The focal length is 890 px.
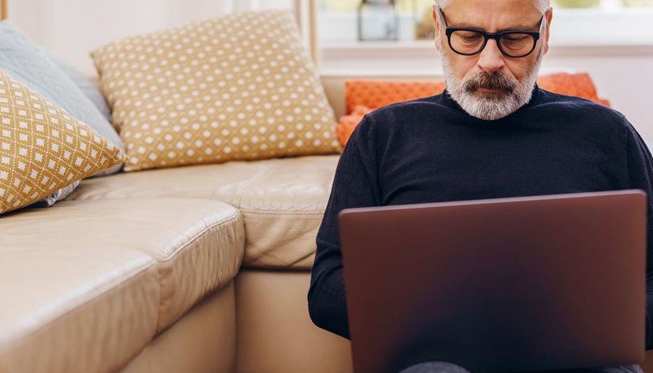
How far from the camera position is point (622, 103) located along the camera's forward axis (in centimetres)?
340

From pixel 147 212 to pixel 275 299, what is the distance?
12.7 inches

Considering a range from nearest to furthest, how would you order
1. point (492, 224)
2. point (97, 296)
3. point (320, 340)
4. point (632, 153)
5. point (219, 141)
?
point (492, 224), point (97, 296), point (632, 153), point (320, 340), point (219, 141)

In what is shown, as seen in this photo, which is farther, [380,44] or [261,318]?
[380,44]

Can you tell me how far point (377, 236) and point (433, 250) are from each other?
0.06 metres

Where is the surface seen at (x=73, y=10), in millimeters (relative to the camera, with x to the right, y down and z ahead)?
(-999, -695, 3595)

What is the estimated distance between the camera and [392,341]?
97 cm

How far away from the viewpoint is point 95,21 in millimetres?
3596

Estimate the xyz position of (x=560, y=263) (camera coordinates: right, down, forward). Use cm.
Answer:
(24, 8, 92)

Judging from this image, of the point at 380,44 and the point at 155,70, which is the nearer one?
the point at 155,70

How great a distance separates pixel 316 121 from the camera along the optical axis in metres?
2.28

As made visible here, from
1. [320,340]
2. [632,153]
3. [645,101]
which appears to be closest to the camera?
[632,153]

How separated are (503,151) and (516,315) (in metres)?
0.39

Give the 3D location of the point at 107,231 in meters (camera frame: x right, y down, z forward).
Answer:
(-0.33, 0.07, 1.38)

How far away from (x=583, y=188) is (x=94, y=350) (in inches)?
27.1

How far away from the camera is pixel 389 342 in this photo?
0.97 metres

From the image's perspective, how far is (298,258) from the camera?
170 centimetres

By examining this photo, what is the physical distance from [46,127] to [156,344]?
1.64ft

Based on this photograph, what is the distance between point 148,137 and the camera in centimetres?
217

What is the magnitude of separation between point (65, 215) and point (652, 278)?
0.96 meters

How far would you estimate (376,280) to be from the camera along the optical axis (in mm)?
932

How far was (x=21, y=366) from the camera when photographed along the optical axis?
0.92 m

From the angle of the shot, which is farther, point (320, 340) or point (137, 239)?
point (320, 340)
